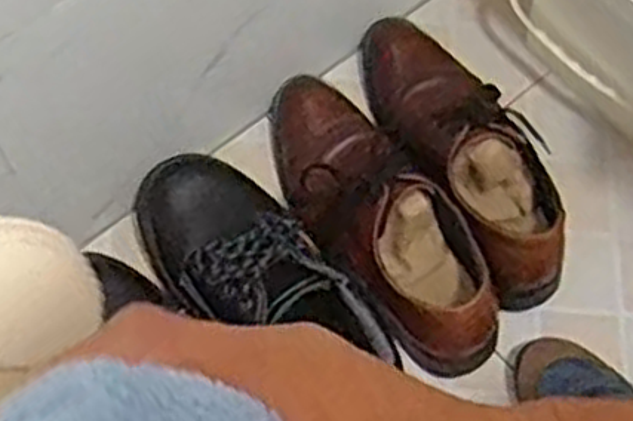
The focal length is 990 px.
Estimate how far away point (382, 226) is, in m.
0.745
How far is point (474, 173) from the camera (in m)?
0.784
